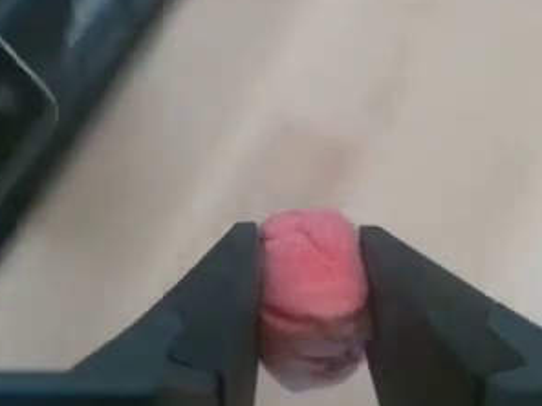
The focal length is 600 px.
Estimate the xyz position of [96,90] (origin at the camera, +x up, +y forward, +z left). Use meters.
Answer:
(0.040, 0.207, 0.061)

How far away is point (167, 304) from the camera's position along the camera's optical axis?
0.252ft

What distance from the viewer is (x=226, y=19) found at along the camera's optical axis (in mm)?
209

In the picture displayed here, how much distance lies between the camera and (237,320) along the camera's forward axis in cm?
7.7

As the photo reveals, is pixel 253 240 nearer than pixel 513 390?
No

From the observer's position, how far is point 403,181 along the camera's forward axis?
0.590 ft

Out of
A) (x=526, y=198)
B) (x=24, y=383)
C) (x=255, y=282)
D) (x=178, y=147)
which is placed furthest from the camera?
(x=178, y=147)

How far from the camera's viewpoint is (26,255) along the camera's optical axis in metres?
0.189

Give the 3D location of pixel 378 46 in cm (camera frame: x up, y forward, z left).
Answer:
(5.2, 19.7, -3.5)

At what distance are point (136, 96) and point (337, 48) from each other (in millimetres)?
70

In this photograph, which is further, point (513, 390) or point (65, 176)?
point (65, 176)

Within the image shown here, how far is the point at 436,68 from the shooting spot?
19.1cm

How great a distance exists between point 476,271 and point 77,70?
0.147 m

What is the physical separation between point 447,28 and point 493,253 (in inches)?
3.01

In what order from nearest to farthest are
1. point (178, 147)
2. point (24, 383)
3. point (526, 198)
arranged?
point (24, 383) < point (526, 198) < point (178, 147)

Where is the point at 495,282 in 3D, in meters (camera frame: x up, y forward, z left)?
(-0.022, 0.166, -0.061)

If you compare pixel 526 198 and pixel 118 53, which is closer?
pixel 526 198

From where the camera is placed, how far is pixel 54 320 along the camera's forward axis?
18.0 centimetres

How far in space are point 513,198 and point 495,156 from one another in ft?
0.046

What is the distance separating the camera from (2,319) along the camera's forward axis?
18.2cm

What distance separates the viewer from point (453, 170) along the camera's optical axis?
179 millimetres

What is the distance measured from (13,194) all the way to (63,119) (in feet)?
0.099

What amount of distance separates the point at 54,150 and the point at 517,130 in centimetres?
14.7
